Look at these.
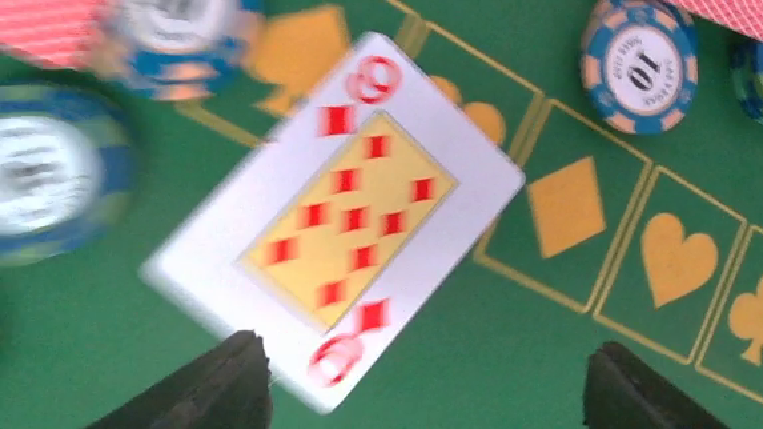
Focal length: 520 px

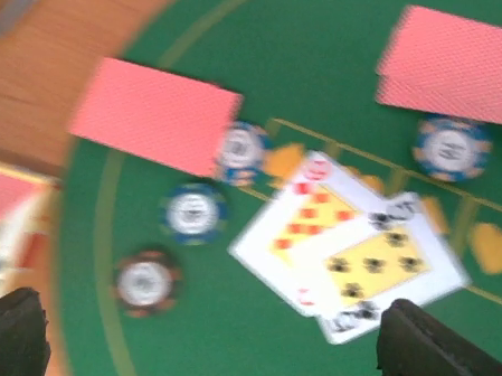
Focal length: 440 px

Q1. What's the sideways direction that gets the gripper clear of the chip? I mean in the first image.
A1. Right.

